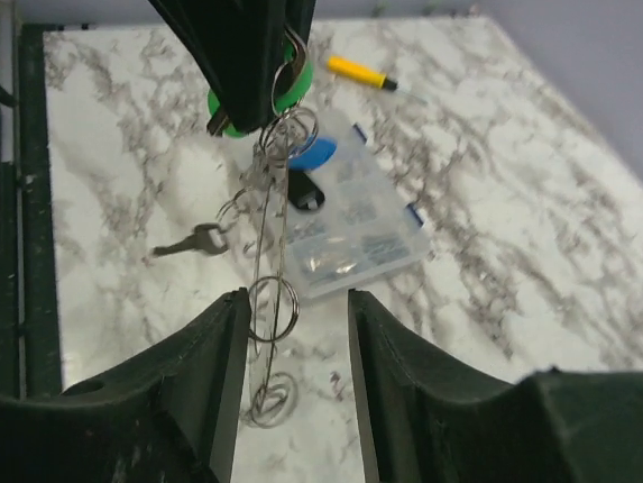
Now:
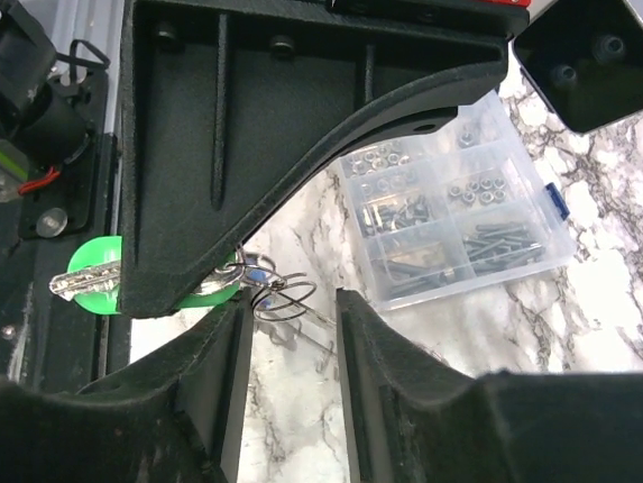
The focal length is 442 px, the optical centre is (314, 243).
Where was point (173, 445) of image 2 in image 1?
on the gripper
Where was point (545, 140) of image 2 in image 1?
[395, 181]
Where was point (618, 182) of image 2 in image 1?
[443, 209]
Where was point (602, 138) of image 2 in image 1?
[429, 181]
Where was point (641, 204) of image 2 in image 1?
[458, 223]
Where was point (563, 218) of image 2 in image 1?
[420, 226]
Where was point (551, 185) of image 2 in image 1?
[410, 205]
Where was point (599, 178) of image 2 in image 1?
[432, 206]
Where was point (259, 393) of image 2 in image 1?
hidden
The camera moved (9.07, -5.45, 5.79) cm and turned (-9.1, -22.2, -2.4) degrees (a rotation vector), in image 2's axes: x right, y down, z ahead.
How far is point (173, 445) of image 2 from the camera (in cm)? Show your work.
Same point in image 1: it moves with the camera, so can't triangulate
Depth by eye ≈ 6.8 cm
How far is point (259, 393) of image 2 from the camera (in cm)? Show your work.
Same point in image 1: hidden, so can't triangulate
Depth by eye ≈ 31.9 cm
